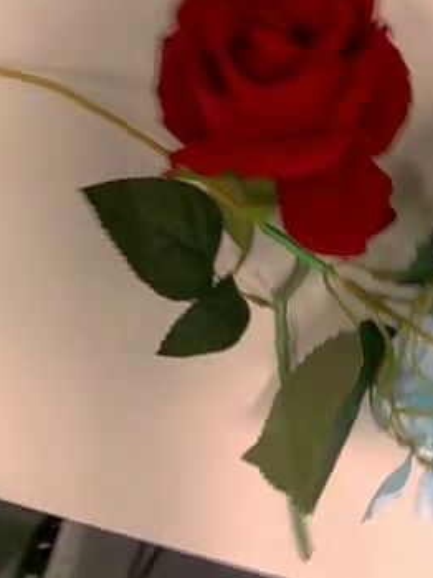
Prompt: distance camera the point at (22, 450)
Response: 429 millimetres

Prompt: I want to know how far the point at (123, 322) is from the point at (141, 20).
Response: 155 millimetres

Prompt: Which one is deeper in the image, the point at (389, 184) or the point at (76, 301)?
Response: the point at (76, 301)

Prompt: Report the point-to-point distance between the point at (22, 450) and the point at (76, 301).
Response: 145 millimetres

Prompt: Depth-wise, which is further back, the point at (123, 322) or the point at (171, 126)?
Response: the point at (123, 322)

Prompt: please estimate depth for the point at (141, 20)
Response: 247 millimetres

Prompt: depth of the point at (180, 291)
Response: 259 millimetres

